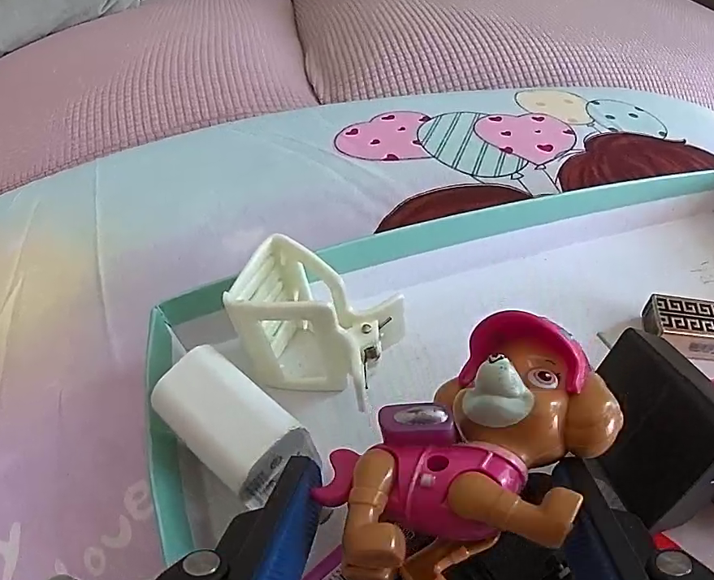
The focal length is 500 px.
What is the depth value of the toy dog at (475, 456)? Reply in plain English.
Along the camera's viewing axis, the toy dog at (475, 456) is 99mm out.
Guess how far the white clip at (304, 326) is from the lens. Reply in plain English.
From the lens, the white clip at (304, 326) is about 157mm away.
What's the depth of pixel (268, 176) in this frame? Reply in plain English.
Pixel (268, 176) is at a depth of 269mm.
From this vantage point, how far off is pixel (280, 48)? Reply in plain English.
The estimated depth of pixel (280, 48) from the camera is 476mm.
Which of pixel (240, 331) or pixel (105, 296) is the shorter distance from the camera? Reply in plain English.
Of pixel (240, 331) and pixel (105, 296), nearest the camera position is pixel (240, 331).
